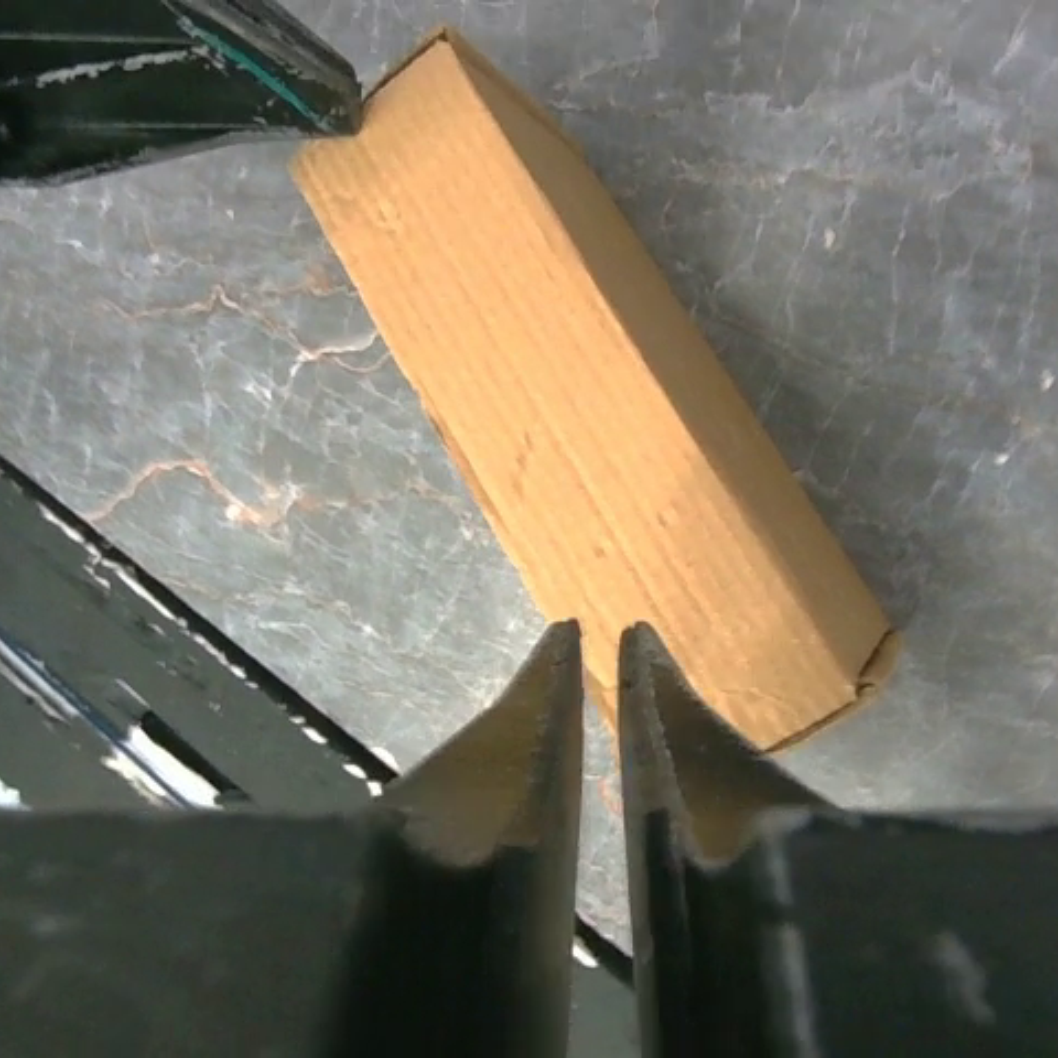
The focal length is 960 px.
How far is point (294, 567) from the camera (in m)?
0.350
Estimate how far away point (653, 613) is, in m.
0.202
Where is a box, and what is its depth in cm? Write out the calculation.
Location: (657, 523)
Endpoints: (372, 93), (795, 738)
Span in pixels = √((795 − 372)² + (738 − 93)²) = 771 px
Real span ≈ 17.6 cm
Depth = focal length × real span / span in pixels = 960 × 17.6 / 771 = 21.9 cm
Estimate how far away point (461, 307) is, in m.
0.216
